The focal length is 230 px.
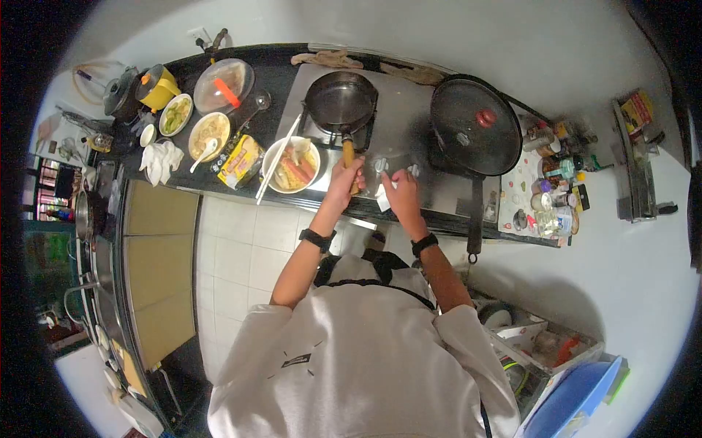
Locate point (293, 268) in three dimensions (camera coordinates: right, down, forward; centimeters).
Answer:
(-13.2, 9.4, 39.4)

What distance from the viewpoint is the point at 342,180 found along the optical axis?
0.454m

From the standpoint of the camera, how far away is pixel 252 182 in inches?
23.56

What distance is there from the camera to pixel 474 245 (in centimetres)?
45.4

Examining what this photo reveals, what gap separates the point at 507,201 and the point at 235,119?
979mm

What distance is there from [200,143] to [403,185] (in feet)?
2.149

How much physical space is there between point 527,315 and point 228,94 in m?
1.527

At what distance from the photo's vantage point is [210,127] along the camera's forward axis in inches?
22.07

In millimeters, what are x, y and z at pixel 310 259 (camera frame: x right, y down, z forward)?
(-105, 81, 418)

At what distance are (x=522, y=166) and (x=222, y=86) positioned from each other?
3.591 ft

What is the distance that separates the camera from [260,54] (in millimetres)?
578

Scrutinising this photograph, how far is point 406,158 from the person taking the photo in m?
0.632

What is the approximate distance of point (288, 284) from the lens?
0.379m

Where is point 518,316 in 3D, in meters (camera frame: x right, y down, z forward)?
(0.762, 0.489, 0.834)

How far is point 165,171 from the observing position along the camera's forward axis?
0.535 m

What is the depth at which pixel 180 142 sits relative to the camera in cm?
66.7
